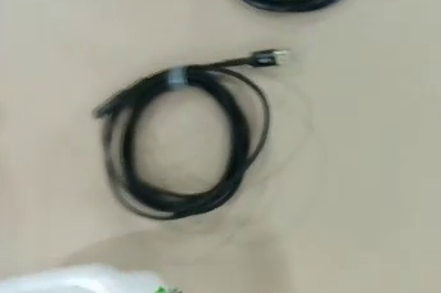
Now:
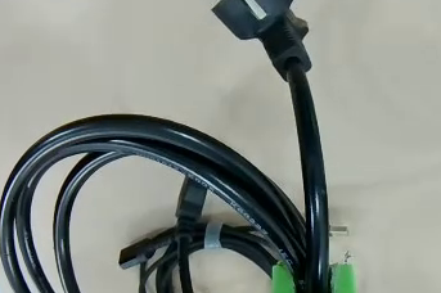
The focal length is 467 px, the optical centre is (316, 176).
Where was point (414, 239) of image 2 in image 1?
[351, 71]
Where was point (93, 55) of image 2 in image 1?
out of view
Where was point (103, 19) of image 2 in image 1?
out of view
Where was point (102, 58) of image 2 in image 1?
out of view
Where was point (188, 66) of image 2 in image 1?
out of view
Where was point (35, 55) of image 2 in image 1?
out of view
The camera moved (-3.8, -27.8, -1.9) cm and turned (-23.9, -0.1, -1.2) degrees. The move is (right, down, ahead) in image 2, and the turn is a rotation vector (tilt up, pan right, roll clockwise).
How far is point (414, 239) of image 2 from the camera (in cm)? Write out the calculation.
In image 1: (351, 71)
Lens distortion: small
Without the rotation = (351, 71) rotated by (23.9, 0.1, 1.2) degrees = (364, -169)
Shift in y = -169 - 239 = -408 px
Pixels from centre = -169 - 176 = -345 px
Depth = (focal length * move down - pixels from centre * move ahead) / shift = (467 * (-27.8) - (-345) * (-1.9)) / (-408) = (-12982.6 - 655.5) / (-408) = -13638.1 / (-408) = 33.4 cm
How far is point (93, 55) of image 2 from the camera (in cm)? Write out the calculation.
In image 1: out of view, so can't triangulate
Depth by eye ≈ 29.0 cm
